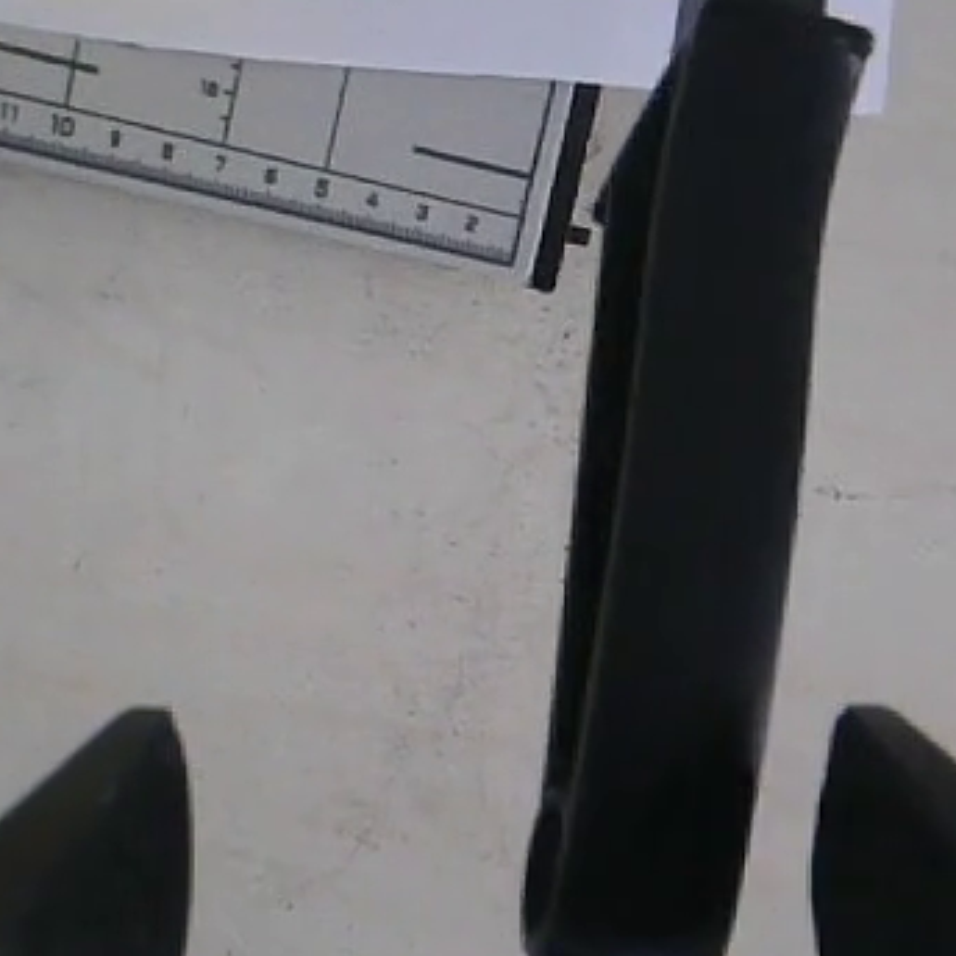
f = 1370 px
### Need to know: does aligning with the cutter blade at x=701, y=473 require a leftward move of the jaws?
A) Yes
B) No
B)

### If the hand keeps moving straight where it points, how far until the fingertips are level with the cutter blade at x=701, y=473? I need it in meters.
0.023 m

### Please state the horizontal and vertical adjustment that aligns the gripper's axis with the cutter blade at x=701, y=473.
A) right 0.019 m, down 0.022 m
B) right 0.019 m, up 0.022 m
B)

